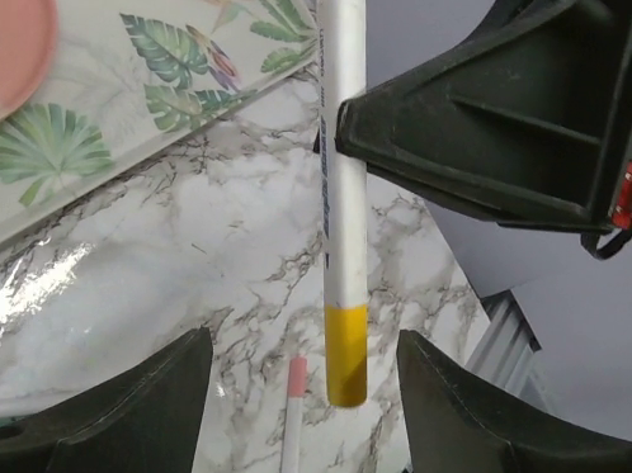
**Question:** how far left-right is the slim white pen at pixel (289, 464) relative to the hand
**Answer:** Left: 0.019 m

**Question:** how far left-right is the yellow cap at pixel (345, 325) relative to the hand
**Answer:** Right: 0.012 m

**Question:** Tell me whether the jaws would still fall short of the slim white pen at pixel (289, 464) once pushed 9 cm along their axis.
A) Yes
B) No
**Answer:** B

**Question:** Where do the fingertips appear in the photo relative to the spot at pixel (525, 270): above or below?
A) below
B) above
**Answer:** A

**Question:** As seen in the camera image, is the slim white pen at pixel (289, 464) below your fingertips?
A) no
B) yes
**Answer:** B

